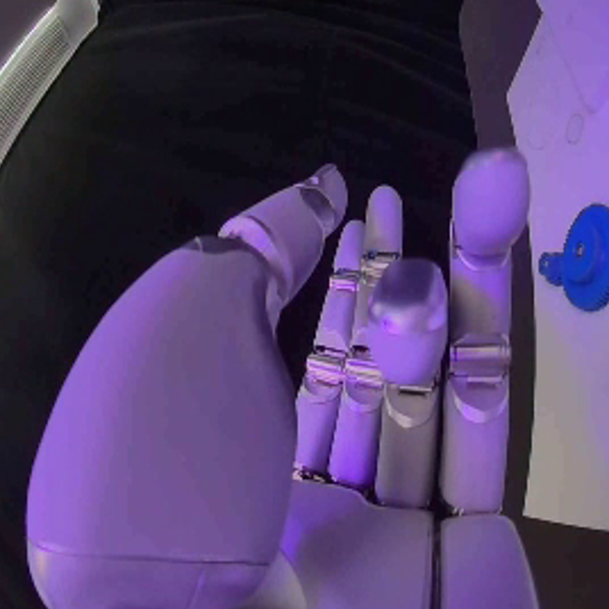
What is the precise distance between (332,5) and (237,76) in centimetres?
49.9

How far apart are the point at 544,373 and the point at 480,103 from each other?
37.4 centimetres

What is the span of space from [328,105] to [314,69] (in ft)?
0.489

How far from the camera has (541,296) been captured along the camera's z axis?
248 millimetres

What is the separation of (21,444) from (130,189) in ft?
2.164

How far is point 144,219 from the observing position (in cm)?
75.4

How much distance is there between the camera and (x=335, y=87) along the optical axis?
876 mm

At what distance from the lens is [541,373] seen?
0.761ft

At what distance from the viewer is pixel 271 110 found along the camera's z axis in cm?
84.9

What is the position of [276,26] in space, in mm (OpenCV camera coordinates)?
(-86, -827, 978)

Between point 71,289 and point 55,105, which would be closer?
point 71,289

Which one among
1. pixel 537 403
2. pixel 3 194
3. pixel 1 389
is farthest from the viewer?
pixel 3 194

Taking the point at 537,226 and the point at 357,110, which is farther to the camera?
the point at 357,110

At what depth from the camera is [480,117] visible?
42.5 cm

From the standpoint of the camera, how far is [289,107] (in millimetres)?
851

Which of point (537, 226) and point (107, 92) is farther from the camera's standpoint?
point (107, 92)

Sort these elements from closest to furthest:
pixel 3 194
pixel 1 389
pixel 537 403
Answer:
pixel 537 403 → pixel 1 389 → pixel 3 194

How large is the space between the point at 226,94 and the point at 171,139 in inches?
8.26

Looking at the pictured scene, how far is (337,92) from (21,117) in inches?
52.61

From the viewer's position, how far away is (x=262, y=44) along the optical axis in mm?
947

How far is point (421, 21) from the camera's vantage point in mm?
1001

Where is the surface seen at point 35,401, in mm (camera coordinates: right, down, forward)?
(-706, 212, 613)

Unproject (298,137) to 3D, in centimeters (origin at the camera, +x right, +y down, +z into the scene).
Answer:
(-1.1, -37.0, 81.8)
